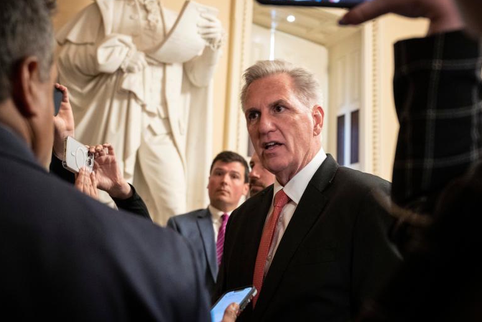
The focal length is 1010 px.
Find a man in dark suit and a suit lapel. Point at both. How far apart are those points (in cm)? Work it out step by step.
Man in dark suit: at (215, 213), depth ≈ 442.9 cm
Suit lapel: at (297, 230), depth ≈ 266.3 cm
Difference across the image ≈ 32.3 cm
Depth difference = 442.9 - 266.3 = 176.6 cm
Distance = sqrt(difference across the image^2 + depth difference^2) = sqrt(32.3^2 + 176.6^2) = 179.5 cm
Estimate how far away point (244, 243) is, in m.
2.84
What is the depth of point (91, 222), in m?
1.95
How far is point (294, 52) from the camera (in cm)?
652.0
